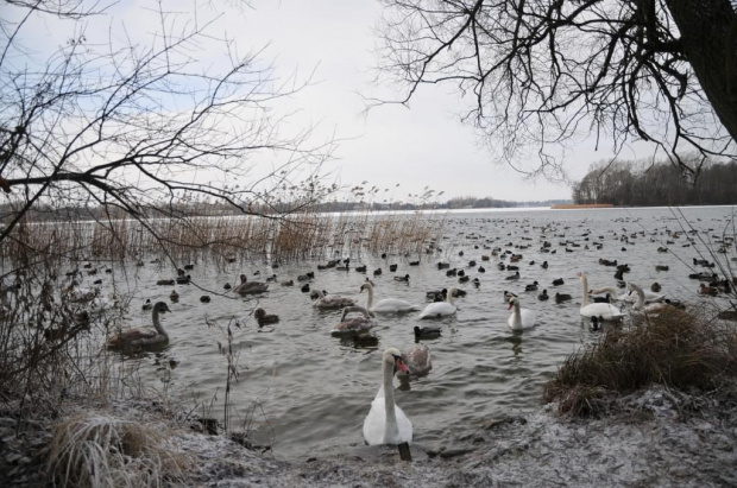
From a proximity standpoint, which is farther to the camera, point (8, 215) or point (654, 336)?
point (654, 336)

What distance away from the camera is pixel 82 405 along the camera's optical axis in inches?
164

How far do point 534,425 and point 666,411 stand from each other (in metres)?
1.11

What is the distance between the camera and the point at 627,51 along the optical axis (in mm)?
5387

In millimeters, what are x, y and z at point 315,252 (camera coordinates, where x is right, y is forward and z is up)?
(-2492, 22203, -392)

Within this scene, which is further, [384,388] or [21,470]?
[384,388]

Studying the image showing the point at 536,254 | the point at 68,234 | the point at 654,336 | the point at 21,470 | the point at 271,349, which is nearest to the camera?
the point at 21,470

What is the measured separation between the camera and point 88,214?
3346mm

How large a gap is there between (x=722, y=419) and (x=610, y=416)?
817mm

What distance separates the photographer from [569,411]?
4.45m

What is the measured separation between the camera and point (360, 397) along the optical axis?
20.2 feet

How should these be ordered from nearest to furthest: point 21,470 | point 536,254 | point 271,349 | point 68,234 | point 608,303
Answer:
1. point 21,470
2. point 68,234
3. point 271,349
4. point 608,303
5. point 536,254

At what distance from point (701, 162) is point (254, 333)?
7858 mm

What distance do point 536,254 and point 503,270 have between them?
6.16m

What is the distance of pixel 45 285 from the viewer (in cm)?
346

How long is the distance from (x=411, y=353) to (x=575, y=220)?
5572 cm

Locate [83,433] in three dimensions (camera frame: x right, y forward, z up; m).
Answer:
(-1.96, 3.24, -1.31)

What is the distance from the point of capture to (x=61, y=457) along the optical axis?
10.0 feet

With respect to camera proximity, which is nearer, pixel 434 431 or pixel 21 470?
pixel 21 470

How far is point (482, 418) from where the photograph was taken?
17.2 feet

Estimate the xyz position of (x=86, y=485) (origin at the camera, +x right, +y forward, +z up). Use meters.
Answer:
(-1.77, 2.95, -1.51)

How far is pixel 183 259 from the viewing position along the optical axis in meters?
20.2

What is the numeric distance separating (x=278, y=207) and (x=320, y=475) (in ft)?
7.20
